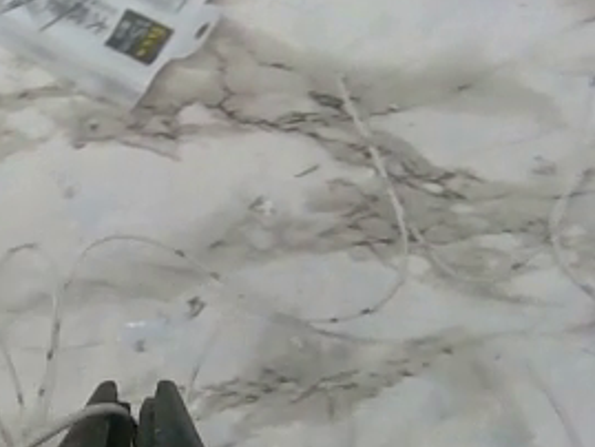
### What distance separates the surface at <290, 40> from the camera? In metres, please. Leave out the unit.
0.350

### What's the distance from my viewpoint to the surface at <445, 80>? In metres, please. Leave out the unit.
0.330

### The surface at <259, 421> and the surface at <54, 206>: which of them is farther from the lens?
surface at <54, 206>

